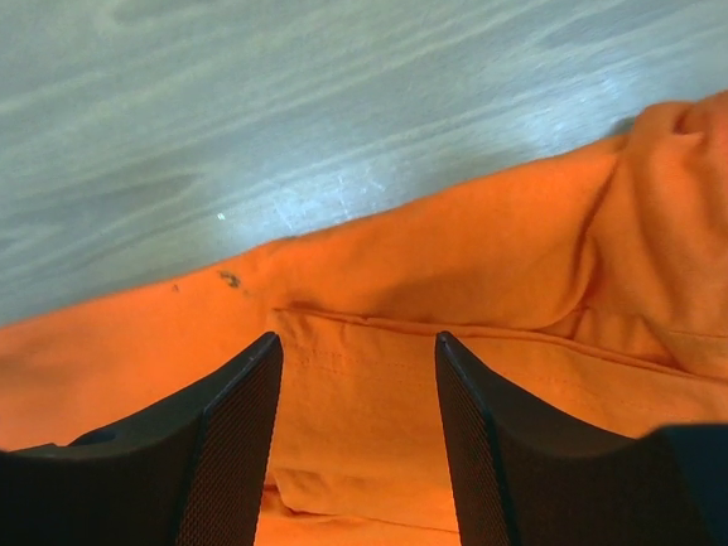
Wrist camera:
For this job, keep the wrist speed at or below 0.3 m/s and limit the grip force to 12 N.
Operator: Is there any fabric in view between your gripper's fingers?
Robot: Yes, there is fabric in view between the fingers.
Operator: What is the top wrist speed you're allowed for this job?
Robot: 0.3 m/s
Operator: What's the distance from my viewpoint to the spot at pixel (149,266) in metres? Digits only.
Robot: 0.226
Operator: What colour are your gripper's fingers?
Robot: Your gripper's fingers are black.
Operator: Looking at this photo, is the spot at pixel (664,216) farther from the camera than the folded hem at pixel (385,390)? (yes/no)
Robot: no
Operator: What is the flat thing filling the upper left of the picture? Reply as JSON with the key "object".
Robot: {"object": "grey wood-grain surface"}
